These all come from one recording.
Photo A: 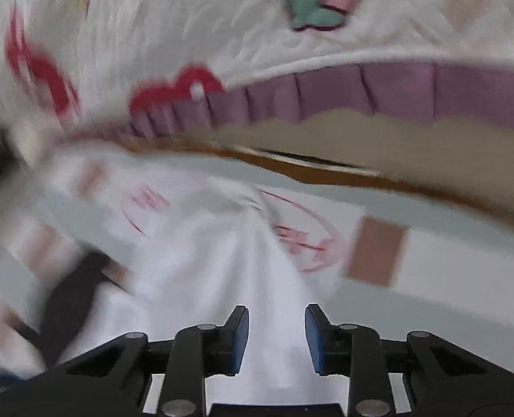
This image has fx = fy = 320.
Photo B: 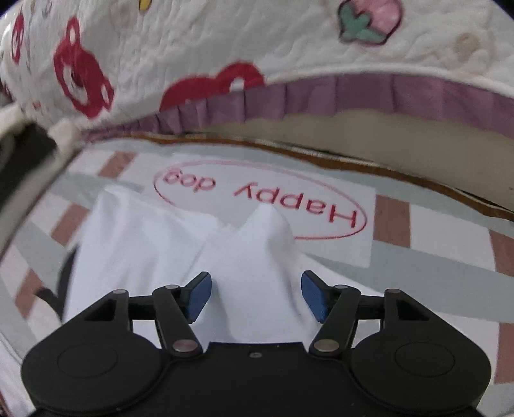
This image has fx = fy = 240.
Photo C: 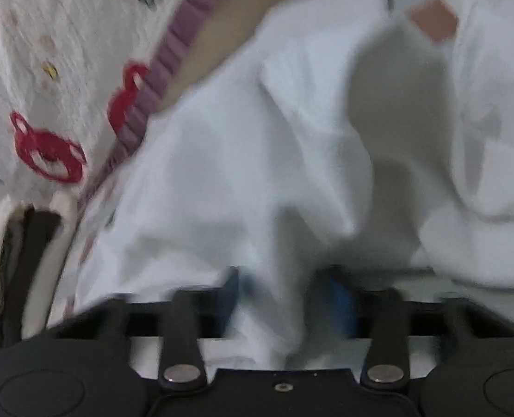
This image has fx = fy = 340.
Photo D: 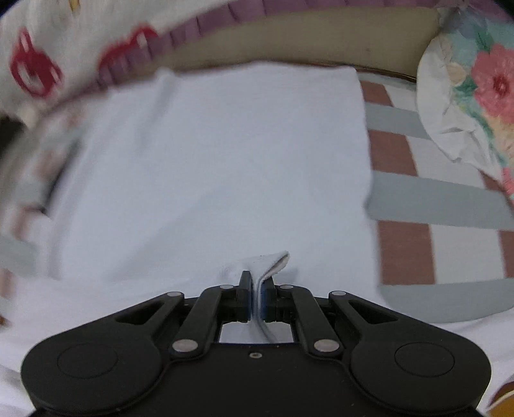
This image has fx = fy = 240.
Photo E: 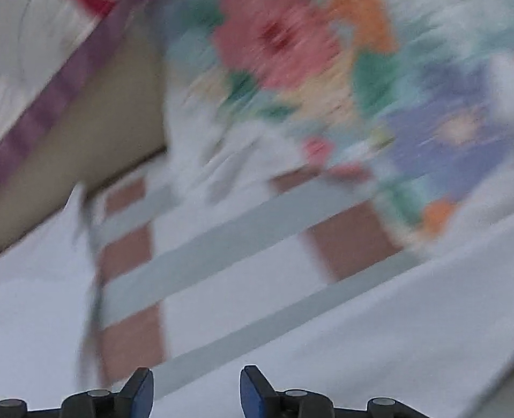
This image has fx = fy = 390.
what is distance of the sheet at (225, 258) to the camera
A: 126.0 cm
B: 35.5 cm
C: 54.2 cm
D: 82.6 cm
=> B: 35.5 cm
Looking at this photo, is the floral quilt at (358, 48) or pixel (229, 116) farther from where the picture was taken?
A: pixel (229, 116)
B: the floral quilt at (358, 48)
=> A: pixel (229, 116)
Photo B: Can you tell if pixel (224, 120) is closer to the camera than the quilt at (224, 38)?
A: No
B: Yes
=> A: No
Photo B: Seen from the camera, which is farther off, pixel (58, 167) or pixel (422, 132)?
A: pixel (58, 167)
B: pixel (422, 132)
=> A: pixel (58, 167)
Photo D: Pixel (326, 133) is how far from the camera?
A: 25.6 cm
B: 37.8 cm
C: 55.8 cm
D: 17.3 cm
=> A: 25.6 cm
